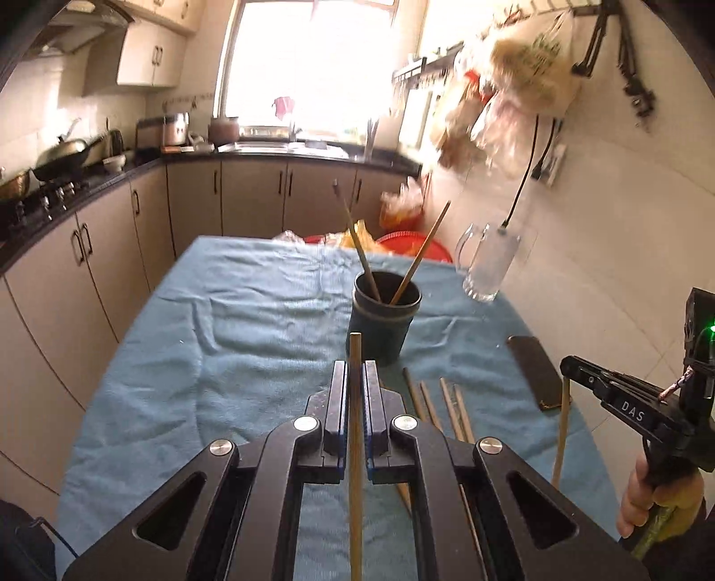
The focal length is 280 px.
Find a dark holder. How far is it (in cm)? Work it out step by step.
Pixel: (380, 326)
Edges: (352, 305), (408, 327)
Apparent size = √((408 - 352)² + (327 - 305)²) = 60 px
Actual size ≈ 7.2 cm
Distance = focal length × actual size / apparent size = 280 × 7.2 / 60 = 33.6 cm
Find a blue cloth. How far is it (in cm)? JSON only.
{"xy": [223, 339], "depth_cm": 33.4}
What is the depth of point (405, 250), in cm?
103.3
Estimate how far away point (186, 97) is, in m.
1.285
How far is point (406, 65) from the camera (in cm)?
137.2
